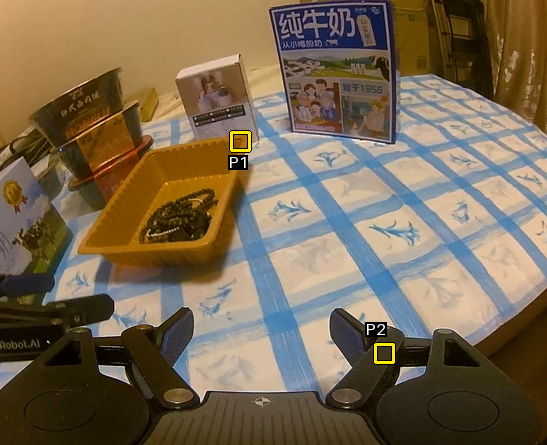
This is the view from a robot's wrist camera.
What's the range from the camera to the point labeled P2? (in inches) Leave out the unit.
2.8
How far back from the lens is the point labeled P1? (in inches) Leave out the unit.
18.9
